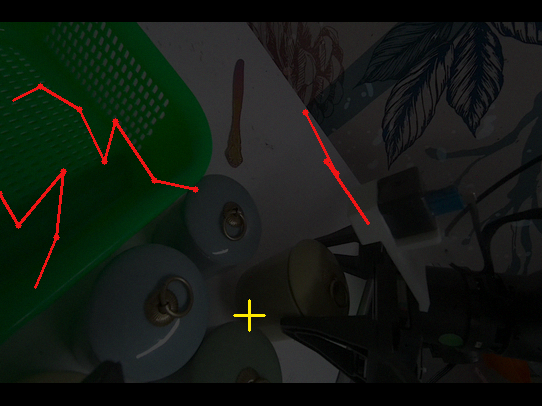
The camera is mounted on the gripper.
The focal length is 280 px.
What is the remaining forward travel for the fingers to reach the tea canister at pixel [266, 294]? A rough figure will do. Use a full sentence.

Ignoring sideways offset, the tea canister at pixel [266, 294] is ahead of the fingertips along the approach axis by 14 cm.

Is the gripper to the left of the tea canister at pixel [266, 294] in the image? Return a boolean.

true

